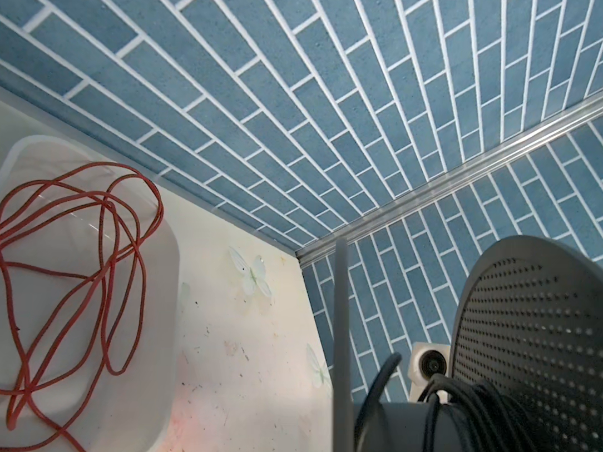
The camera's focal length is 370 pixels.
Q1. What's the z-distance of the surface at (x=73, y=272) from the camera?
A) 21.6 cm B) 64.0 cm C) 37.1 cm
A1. C) 37.1 cm

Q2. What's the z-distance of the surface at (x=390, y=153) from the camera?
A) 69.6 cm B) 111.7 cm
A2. A) 69.6 cm

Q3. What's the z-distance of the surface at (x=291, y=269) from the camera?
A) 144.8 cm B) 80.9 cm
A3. B) 80.9 cm

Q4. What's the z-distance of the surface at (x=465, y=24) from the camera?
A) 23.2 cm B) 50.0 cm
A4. B) 50.0 cm

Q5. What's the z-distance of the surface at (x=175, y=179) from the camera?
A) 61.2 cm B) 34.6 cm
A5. A) 61.2 cm

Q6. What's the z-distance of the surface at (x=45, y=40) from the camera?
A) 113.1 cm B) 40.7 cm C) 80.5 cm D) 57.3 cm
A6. B) 40.7 cm

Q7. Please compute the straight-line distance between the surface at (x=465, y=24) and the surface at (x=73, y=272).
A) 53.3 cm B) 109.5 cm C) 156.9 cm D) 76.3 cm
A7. A) 53.3 cm

